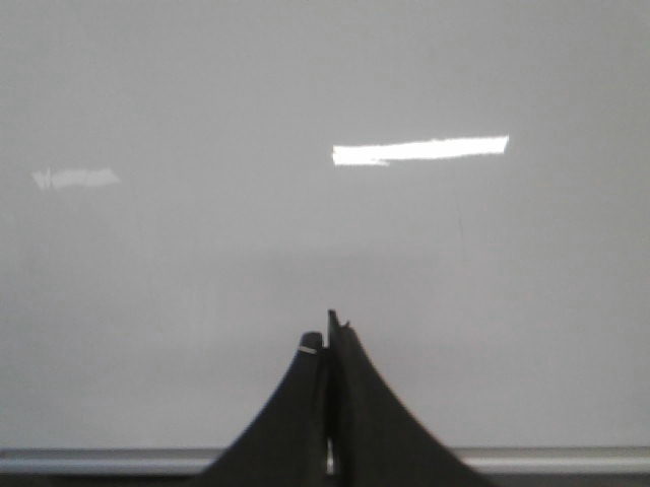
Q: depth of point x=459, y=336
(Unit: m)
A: about 0.349 m
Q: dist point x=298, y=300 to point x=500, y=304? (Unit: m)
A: about 0.138 m
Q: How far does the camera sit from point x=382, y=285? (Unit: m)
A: about 0.348 m
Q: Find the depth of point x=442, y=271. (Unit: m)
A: about 0.343 m
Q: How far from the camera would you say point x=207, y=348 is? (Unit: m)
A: about 0.367 m
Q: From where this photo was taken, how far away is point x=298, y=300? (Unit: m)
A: about 0.354 m
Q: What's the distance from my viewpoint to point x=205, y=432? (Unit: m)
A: about 0.371 m
